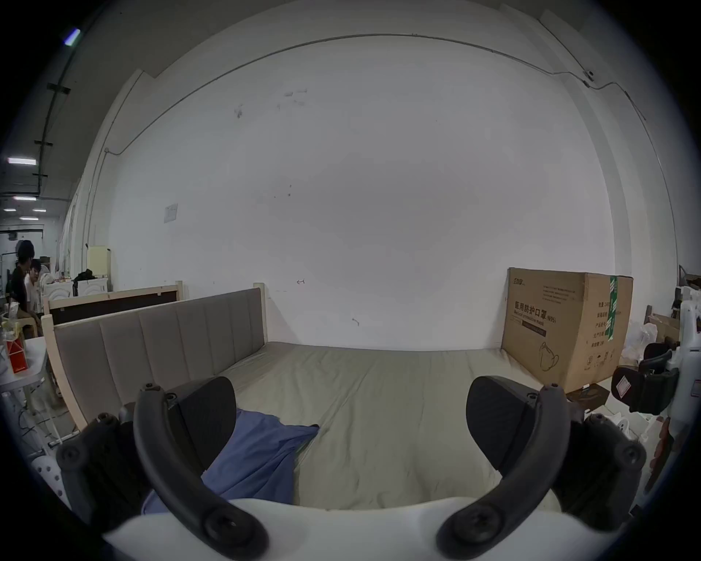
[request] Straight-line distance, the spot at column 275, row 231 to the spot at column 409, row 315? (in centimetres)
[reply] approx. 95.1 centimetres
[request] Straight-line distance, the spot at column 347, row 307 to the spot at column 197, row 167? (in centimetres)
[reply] approx. 173.0 centimetres
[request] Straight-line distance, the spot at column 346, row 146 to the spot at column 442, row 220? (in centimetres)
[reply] approx. 73.6 centimetres
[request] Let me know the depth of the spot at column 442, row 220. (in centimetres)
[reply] approx. 107.0 centimetres
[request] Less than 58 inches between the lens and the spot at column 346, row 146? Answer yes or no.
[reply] yes
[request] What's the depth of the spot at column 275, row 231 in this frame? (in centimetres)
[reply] approx. 122.1 centimetres
